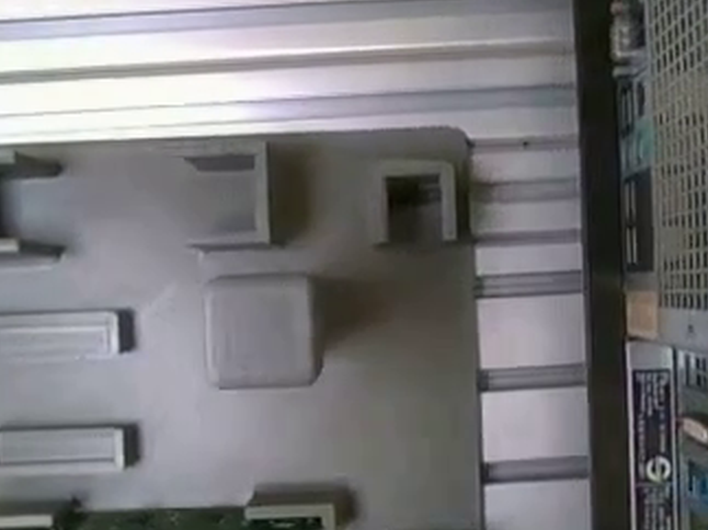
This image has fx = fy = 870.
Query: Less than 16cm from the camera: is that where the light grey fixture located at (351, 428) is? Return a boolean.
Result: false
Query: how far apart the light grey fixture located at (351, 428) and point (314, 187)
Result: about 10.1cm
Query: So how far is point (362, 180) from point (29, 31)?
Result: about 15.6cm
